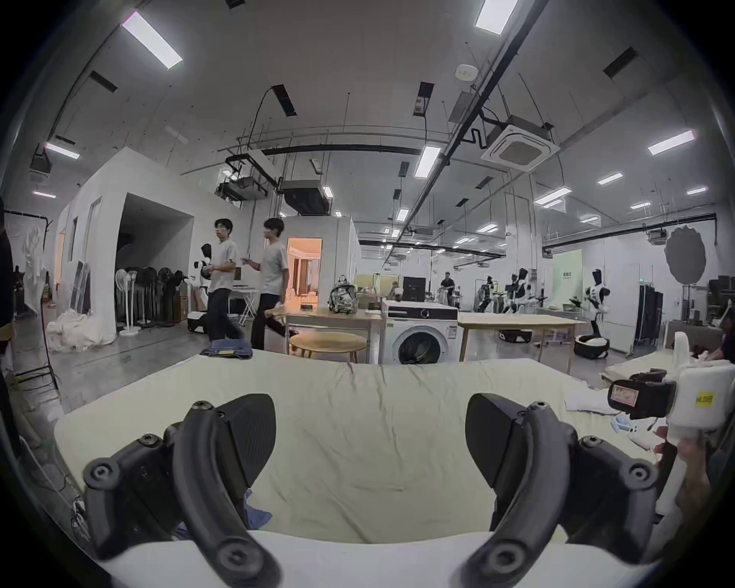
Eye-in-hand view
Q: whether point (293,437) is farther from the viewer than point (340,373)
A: nope
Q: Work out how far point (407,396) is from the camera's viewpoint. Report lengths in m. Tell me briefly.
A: 0.889m.
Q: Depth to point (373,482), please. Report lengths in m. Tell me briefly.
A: Looks like 0.380m.
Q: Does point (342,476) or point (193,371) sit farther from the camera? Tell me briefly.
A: Point (193,371), I'd say.
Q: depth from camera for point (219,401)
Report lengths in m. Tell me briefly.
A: I'd say 0.533m.
